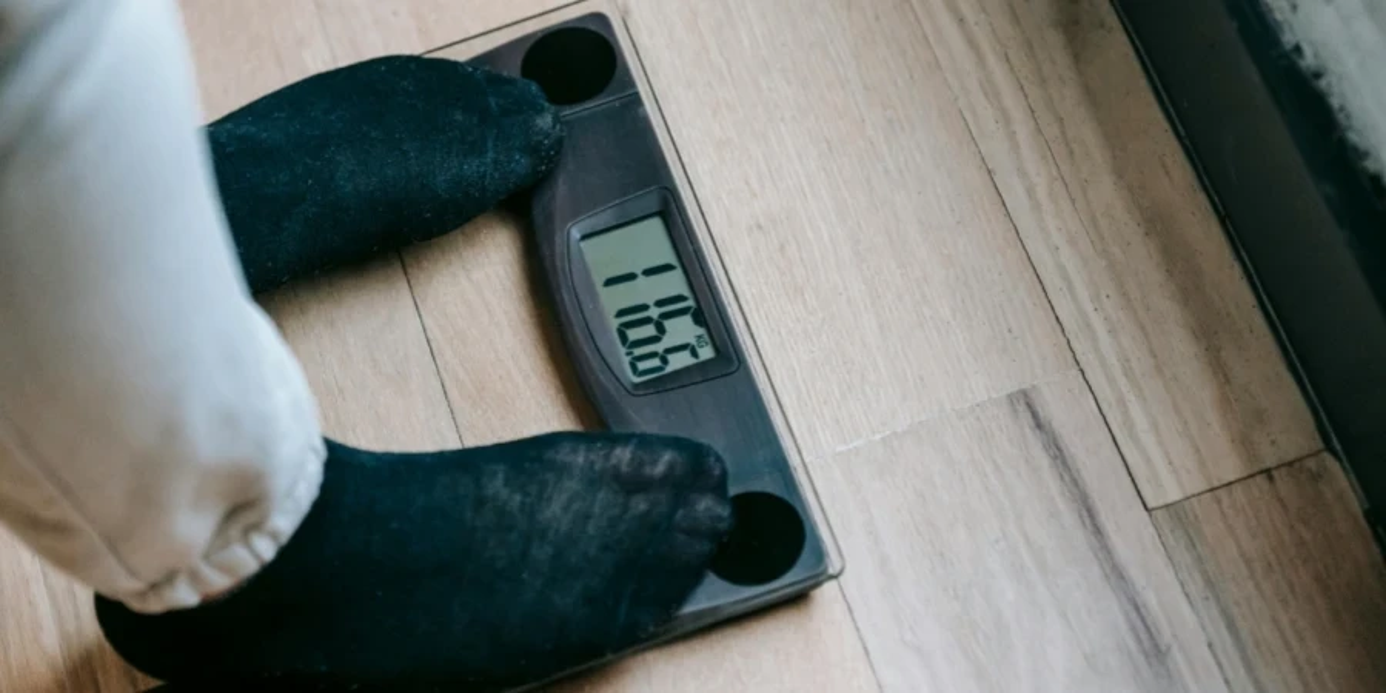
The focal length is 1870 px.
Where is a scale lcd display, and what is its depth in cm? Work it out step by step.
Location: (647, 299)
Opposite edges: (616, 227), (676, 370)
Size in pixels = √((676 - 616)² + (370 - 227)²) = 155 px
Real size ≈ 7.4 cm
Distance from the camera = focal length × real size / size in pixels = 1870 × 7.4 / 155 = 89.3 cm
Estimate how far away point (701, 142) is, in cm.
92.9
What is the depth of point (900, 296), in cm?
90.2
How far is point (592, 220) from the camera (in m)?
0.90
